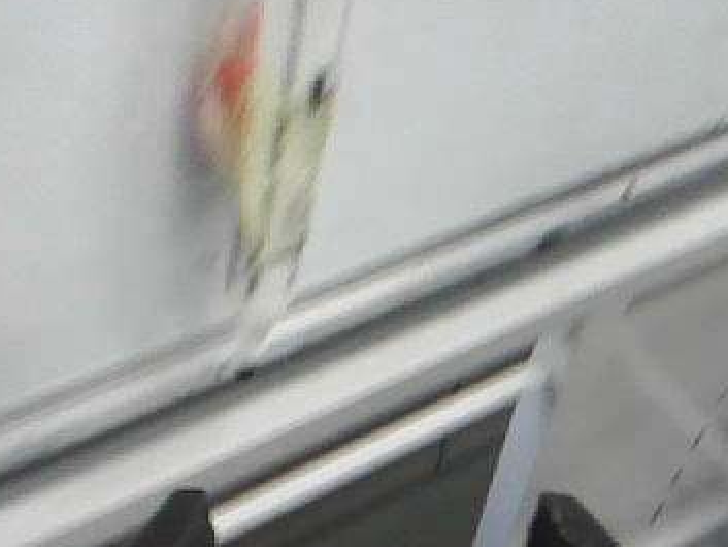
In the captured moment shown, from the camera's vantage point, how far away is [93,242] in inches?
8.50

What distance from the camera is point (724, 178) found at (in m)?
0.357

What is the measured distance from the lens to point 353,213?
0.833 ft

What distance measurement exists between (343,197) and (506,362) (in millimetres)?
156

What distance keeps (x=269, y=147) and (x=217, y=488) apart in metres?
0.169

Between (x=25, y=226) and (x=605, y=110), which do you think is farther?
(x=605, y=110)

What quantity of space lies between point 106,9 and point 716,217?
0.257 meters

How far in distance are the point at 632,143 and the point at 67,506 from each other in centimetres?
19.0

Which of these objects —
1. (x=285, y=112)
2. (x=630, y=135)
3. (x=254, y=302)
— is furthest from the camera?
(x=630, y=135)

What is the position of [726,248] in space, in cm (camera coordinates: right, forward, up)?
(13.5, 37.9, 0.9)

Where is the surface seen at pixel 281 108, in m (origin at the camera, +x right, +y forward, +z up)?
(-0.015, 0.184, 0.030)

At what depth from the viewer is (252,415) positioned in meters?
0.304

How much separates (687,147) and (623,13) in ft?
0.254

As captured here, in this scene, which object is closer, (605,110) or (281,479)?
(605,110)

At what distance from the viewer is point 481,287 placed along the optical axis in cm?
32.5

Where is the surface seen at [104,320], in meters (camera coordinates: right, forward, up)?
(-0.060, 0.235, -0.011)

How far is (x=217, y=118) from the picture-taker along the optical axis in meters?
0.198

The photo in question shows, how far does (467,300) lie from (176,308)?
0.379ft

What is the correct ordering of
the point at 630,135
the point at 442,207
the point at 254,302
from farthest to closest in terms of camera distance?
the point at 630,135, the point at 442,207, the point at 254,302

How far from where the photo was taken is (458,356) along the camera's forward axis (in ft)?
1.074

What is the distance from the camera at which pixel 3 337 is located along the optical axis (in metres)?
0.222

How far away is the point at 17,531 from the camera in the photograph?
0.277m

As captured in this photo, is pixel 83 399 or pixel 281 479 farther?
pixel 281 479
